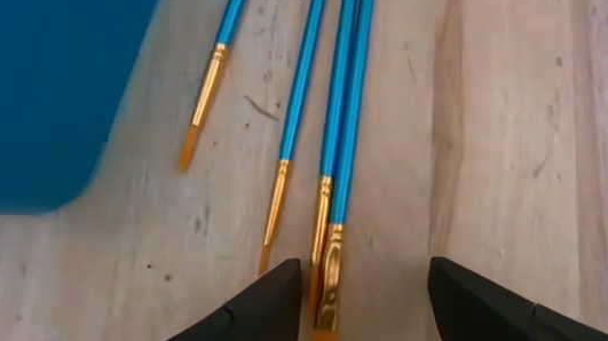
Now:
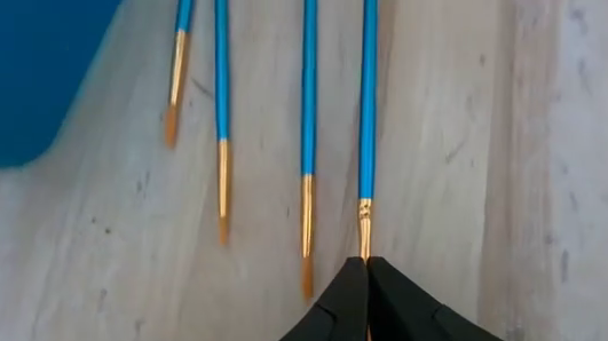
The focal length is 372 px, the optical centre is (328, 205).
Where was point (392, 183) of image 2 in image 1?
[478, 204]
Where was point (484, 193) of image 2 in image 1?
[576, 209]
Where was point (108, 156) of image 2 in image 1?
[158, 191]
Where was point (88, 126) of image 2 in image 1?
[132, 158]
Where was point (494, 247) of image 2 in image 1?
[591, 266]
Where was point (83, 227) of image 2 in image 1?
[138, 275]
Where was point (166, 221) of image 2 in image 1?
[234, 262]
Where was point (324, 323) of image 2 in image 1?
on the gripper
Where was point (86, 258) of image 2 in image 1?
[146, 310]
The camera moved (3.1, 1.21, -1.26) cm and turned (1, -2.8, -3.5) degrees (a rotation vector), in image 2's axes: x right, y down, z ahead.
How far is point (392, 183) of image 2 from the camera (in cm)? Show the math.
In image 1: (478, 204)
Lens distortion: small
Without the rotation = (478, 204) rotated by (-1, 2.8, 3.5) degrees = (499, 220)
Shift in x = 499 - 392 = 107 px
Pixels from centre = 499 - 328 = 171 px
Depth = (focal length × move right - pixels from centre × move ahead) / shift = (372 × 3.1 - 171 × (-1.26)) / 107 = (1153.2 - (-215.46)) / 107 = 1368.66 / 107 = 12.8 cm
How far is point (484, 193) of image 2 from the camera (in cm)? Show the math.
In image 1: (576, 209)
Lens distortion: small
Without the rotation = (576, 209) rotated by (-1, 2.8, 3.5) degrees = (602, 232)
Shift in x = 602 - 484 = 118 px
Pixels from centre = 602 - 328 = 274 px
Depth = (focal length × move right - pixels from centre × move ahead) / shift = (372 × 3.1 - 274 × (-1.26)) / 118 = (1153.2 - (-345.24)) / 118 = 1498.44 / 118 = 12.7 cm
